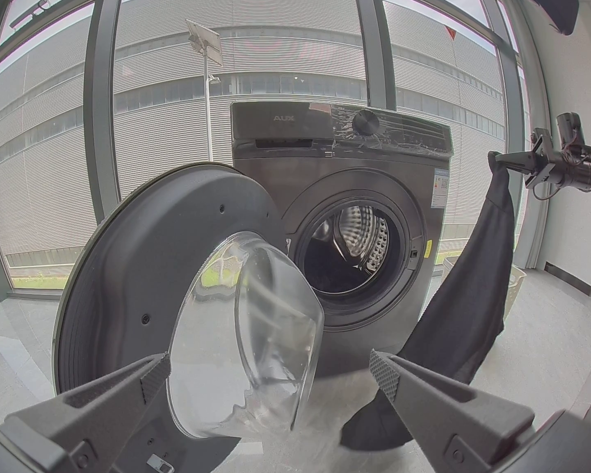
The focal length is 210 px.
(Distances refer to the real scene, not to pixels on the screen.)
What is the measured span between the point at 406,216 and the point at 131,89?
54.90 inches

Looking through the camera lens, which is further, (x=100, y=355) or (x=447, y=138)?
(x=447, y=138)

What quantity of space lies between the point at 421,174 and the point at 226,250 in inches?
21.31

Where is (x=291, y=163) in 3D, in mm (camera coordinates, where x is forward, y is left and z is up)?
(452, 6, 158)

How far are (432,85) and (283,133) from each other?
1.38 metres

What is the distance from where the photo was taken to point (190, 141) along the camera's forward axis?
3.140ft

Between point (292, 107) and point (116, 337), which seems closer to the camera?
point (116, 337)

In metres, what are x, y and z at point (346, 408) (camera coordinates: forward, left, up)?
(0.565, -0.184, -0.550)

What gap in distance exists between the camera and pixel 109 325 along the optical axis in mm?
98

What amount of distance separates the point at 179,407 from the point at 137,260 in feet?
0.50

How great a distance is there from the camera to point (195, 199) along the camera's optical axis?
17.2 centimetres

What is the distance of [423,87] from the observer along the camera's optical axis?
3.582 feet

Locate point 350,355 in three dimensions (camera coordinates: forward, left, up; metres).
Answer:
(0.664, -0.196, -0.403)

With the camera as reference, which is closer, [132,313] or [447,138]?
[132,313]

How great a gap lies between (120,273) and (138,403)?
86 millimetres

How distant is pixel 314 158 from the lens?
1.501 feet

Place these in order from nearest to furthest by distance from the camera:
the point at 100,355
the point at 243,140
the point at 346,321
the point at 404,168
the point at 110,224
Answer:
the point at 100,355
the point at 110,224
the point at 243,140
the point at 404,168
the point at 346,321

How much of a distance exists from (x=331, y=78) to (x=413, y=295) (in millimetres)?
1109

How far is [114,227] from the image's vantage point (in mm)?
116

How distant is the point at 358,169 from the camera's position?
48.9 centimetres

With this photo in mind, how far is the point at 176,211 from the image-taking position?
0.497 ft

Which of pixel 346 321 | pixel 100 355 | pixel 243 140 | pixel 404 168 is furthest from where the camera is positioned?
pixel 346 321

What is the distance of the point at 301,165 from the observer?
1.500ft
